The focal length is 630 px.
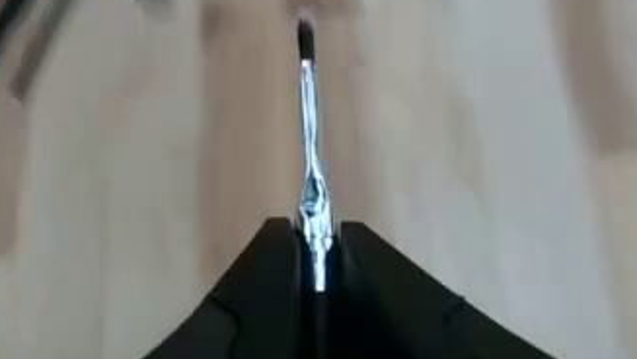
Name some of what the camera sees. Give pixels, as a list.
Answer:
- thin paintbrush [308, 147]

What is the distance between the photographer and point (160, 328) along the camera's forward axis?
0.909 feet

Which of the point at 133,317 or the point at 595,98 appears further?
the point at 595,98

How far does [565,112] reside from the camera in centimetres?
30.4

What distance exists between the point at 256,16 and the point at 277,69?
3.2cm

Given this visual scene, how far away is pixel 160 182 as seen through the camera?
0.969ft

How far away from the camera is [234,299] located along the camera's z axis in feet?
0.248

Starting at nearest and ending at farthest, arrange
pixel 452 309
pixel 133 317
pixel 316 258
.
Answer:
pixel 452 309 → pixel 316 258 → pixel 133 317

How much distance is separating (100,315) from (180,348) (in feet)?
0.767

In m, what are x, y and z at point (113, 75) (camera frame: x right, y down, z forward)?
(-0.104, -0.053, 0.311)

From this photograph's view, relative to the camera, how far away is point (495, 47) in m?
0.313

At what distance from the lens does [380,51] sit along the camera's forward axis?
0.313m

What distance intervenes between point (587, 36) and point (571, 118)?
0.044 meters

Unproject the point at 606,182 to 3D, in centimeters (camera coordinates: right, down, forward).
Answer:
(12.7, 0.1, 29.5)

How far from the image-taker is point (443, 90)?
0.307 m

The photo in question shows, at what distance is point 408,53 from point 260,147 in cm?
8.6

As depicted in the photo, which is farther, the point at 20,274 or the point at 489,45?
the point at 489,45

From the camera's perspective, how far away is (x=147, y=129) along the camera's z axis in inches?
11.92
